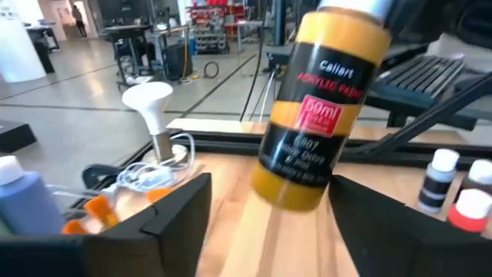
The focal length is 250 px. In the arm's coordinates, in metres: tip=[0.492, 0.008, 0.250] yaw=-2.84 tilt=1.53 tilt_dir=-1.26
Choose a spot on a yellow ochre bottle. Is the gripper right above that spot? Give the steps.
Yellow ochre bottle: pixel (344, 38)
Where the gripper would land: (271, 184)
Error right in the image ≈ 0.024 m
Error up in the image ≈ -0.004 m
Image right, in the arm's axes = (cos(yaw), sin(yaw)) = (cos(-2.84), sin(-2.84)) = (-0.955, -0.297)
Image up, in the arm's axes = (-sin(yaw), cos(yaw)) = (0.297, -0.955)
Move = error right × image right + error up × image up = 0.024 × (-0.955, -0.297) + (-0.004) × (0.297, -0.955) = (-0.024, -0.003) m
Goal = tip + move = (0.492, 0.008) + (-0.024, -0.003) = (0.468, 0.005) m
Distance to move = √((-0.024)² + (-0.003)²) = 0.024 m
Lined up (within 0.02 m)? 0.024 ≥ 0.02, so no
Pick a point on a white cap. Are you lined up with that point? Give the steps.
White cap: pixel (11, 168)
Where the gripper would land: (271, 184)
Error right in the image ≈ -0.274 m
Error up in the image ≈ 0.144 m
Image right, in the arm's axes = (cos(yaw), sin(yaw)) = (cos(-2.84), sin(-2.84)) = (-0.955, -0.297)
Image up, in the arm's axes = (-sin(yaw), cos(yaw)) = (0.297, -0.955)
Move = error right × image right + error up × image up = -0.274 × (-0.955, -0.297) + 0.144 × (0.297, -0.955) = (0.304, -0.056) m
Goal = tip + move = (0.492, 0.008) + (0.304, -0.056) = (0.796, -0.048) m
Distance to move = √(0.304² + (-0.056)²) = 0.309 m
Lined up (within 0.02 m)? 0.309 ≥ 0.02, so no
